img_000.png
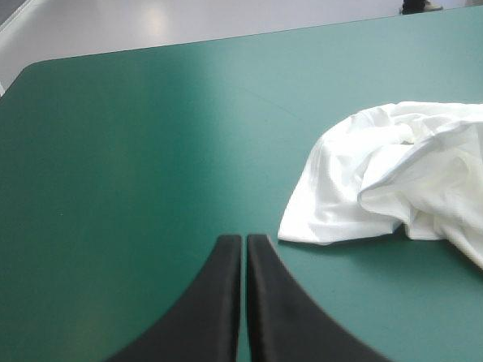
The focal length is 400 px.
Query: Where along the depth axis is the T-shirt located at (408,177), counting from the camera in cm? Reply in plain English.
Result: The T-shirt located at (408,177) sits about 32.5 cm away.
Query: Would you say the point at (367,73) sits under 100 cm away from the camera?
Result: Yep
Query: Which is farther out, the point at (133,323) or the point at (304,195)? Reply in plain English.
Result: The point at (304,195) is deeper.
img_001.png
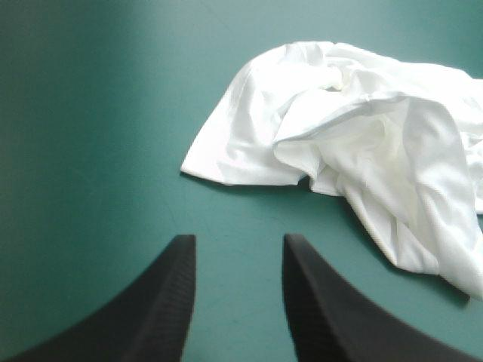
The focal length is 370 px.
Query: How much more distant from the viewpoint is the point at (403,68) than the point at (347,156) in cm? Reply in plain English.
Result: 7.0 cm, approximately.
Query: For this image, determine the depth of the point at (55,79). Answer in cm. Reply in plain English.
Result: It's 32.3 cm away.
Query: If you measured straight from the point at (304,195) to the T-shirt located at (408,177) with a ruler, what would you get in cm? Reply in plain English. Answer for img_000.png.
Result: That's roughly 9.4 cm.
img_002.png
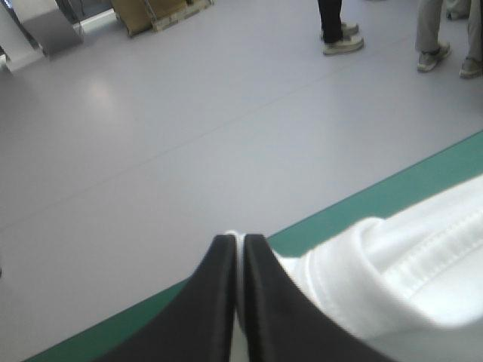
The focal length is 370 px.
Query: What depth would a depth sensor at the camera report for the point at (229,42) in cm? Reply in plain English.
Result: Estimated at 303.2 cm.
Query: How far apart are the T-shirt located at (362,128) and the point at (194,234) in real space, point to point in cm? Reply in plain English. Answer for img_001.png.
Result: Close to 15.2 cm.
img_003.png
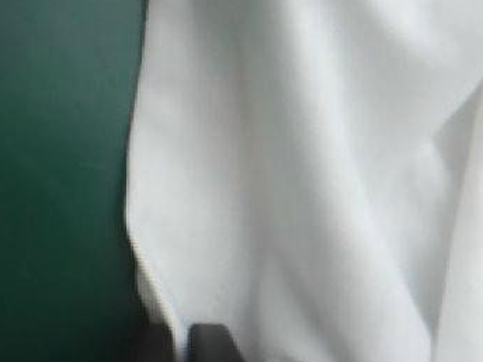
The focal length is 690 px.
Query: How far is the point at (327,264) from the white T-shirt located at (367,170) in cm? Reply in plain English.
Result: roughly 1.7 cm
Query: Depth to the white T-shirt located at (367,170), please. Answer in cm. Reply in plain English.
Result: Around 11.8 cm.
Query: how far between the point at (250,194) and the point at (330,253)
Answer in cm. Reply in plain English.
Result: Just about 1.6 cm.
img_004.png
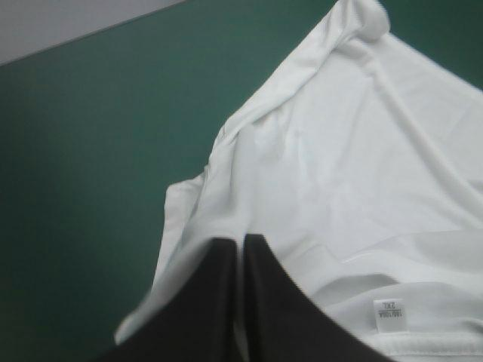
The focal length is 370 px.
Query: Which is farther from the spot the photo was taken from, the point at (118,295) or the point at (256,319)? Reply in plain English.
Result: Probably the point at (118,295).
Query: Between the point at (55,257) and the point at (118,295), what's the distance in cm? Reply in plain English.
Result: It's about 7.8 cm.
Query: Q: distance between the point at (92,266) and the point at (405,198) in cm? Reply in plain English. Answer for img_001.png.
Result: That's roughly 23.2 cm.
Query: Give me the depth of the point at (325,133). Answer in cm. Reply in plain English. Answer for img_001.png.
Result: Around 28.2 cm.
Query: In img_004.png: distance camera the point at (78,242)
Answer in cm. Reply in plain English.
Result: It's 38.9 cm away.
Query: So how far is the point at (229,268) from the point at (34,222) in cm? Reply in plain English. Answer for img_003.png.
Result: That's roughly 3.3 cm.
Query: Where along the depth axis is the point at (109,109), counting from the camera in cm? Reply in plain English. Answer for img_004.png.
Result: Roughly 48.1 cm.
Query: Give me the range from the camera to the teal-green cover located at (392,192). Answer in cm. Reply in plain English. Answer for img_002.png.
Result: Somewhere near 66.2 cm.
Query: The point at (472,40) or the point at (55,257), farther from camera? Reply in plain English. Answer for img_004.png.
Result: I think the point at (472,40).
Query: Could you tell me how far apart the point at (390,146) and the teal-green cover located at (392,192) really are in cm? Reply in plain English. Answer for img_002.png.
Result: Straight line: 116.0 cm.
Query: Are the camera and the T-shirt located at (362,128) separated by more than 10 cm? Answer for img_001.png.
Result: Yep
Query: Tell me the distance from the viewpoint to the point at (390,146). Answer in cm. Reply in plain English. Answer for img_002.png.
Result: The depth is 173.2 cm.
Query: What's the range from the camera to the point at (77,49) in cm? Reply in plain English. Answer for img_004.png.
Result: Roughly 53.4 cm.
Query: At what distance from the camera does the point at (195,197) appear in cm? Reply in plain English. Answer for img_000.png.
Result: I'd estimate 39.9 cm.
